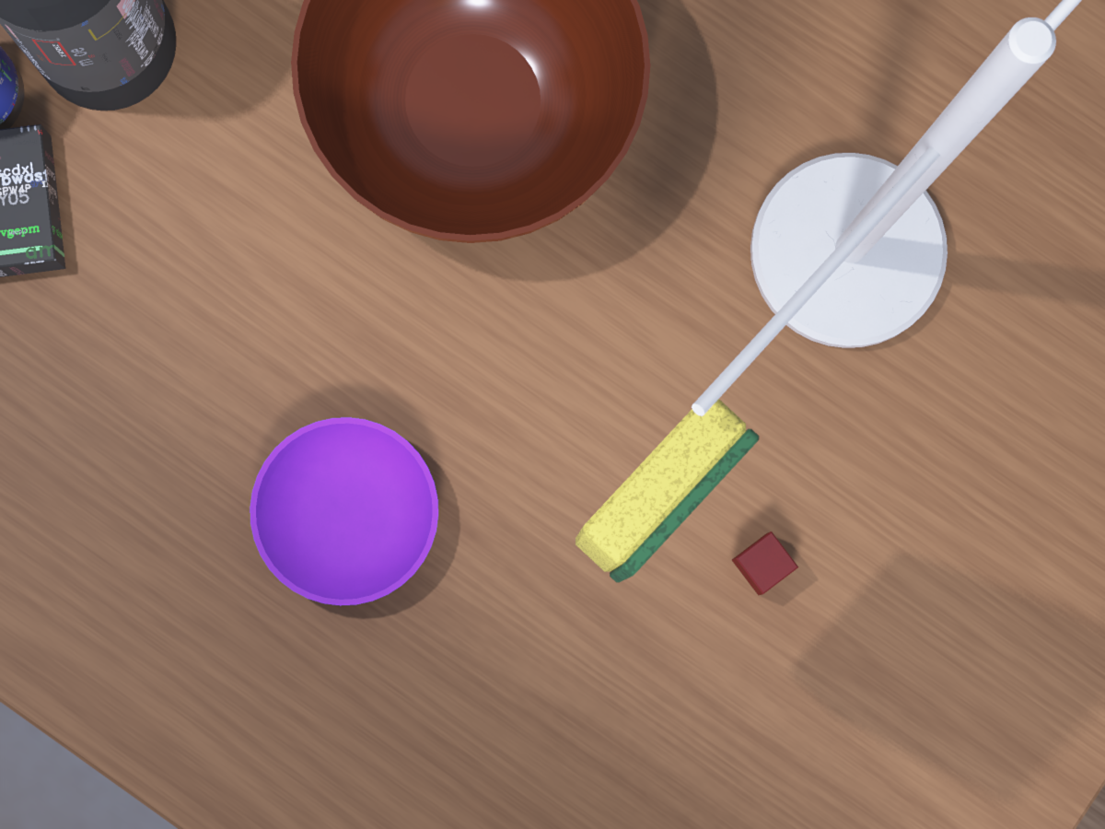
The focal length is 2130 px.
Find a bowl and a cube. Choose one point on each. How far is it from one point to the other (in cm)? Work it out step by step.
Bowl: pixel (471, 106), depth ≈ 114.7 cm
Cube: pixel (764, 563), depth ≈ 110.5 cm
Difference across the image ≈ 28.8 cm
Depth difference = 114.7 - 110.5 = 4.2 cm
Distance = sqrt(difference across the image^2 + depth difference^2) = sqrt(28.8^2 + 4.2^2) = 29.1 cm
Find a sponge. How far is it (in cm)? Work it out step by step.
Position in the image: (665, 490)
Edge pixels: (640, 465), (691, 512)
Apparent size = sqrt((691 - 640)^2 + (512 - 465)^2) = 69 px
True size ≈ 2.6 cm
Depth = focal length * true size / apparent size = 2130 * 2.6 / 69 = 80.3 cm
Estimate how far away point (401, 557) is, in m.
1.113
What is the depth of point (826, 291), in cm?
113.1
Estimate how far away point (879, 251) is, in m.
1.134
